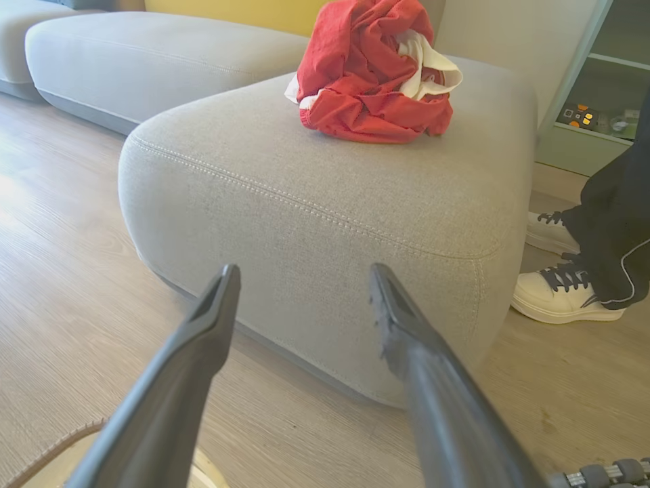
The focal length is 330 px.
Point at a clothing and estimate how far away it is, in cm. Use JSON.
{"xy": [374, 80], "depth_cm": 41.0}
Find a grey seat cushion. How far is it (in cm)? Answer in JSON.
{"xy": [124, 65], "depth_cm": 90.9}
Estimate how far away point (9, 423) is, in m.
0.455
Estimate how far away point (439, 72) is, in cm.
39.5
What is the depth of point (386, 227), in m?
0.329
